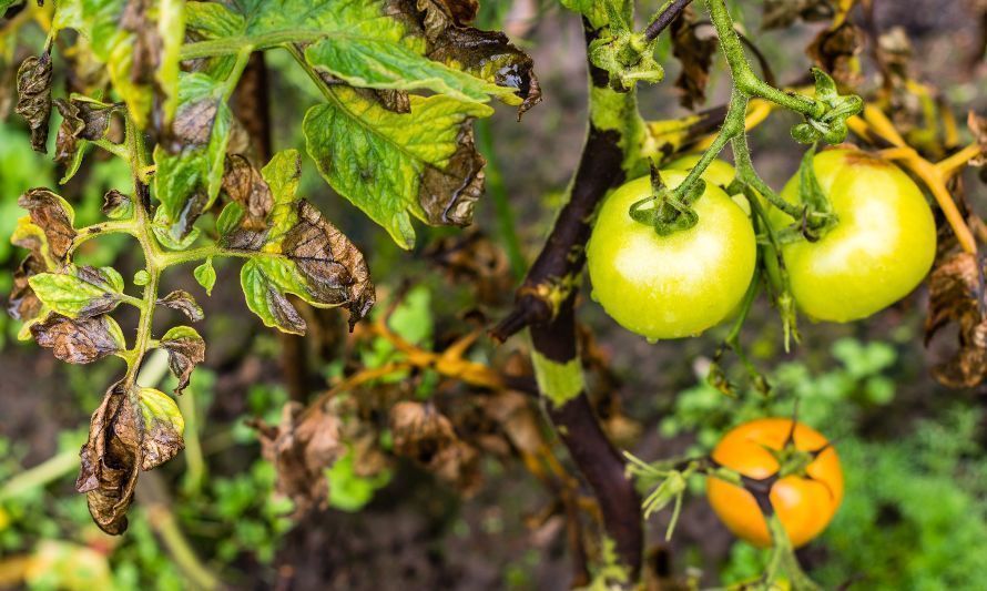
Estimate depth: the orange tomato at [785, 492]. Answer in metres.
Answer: I'd estimate 0.622 metres.
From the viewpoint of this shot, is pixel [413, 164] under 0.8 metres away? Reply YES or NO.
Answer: YES
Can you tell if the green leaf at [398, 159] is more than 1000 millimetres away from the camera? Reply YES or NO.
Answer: NO
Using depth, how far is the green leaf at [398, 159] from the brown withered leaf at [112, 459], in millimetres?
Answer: roughly 136 millimetres
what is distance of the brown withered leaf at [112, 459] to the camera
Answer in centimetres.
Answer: The camera is 43.4 centimetres from the brown withered leaf at [112, 459].
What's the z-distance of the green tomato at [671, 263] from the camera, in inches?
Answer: About 17.8 inches.
